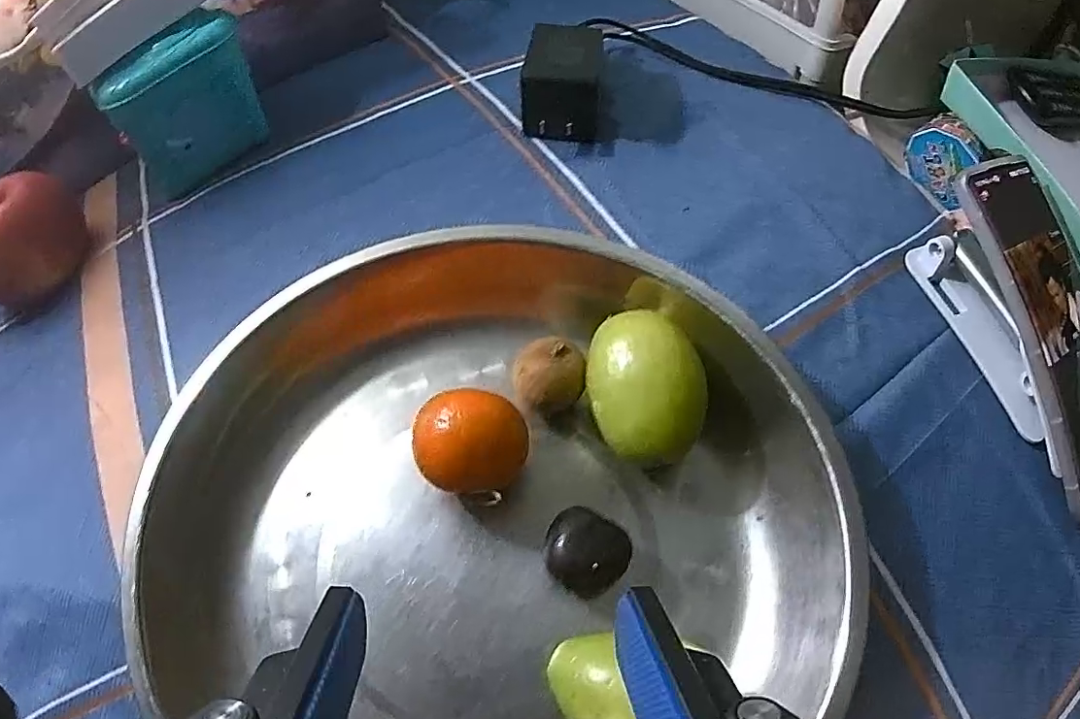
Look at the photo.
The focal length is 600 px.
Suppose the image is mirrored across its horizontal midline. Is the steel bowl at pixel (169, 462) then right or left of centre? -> left
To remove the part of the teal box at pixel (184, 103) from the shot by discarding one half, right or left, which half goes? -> left
